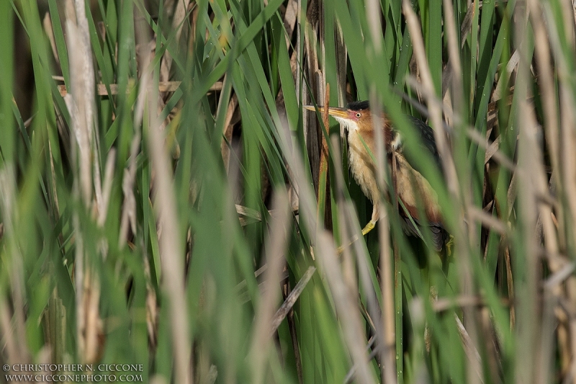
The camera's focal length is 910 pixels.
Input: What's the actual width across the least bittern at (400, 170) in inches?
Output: Around 3.9in.
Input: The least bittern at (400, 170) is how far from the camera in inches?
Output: Around 41.2in.
